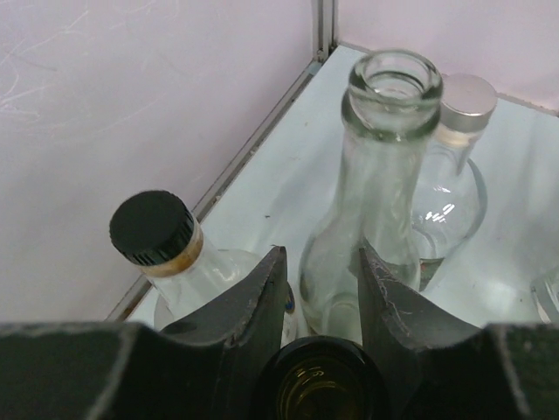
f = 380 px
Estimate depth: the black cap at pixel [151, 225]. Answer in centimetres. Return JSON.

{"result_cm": 13.7}

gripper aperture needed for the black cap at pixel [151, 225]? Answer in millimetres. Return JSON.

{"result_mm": 28}

